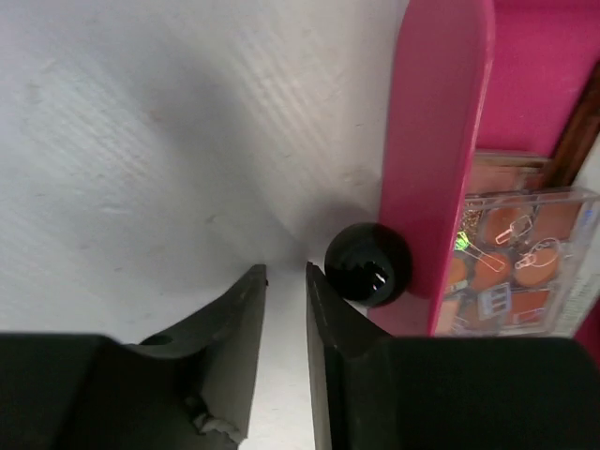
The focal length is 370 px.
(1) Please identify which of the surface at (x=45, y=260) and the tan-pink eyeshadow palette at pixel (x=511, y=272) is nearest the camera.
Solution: the surface at (x=45, y=260)
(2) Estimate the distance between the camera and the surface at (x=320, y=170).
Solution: approximately 134 mm
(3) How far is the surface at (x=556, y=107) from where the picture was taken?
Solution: approximately 134 mm
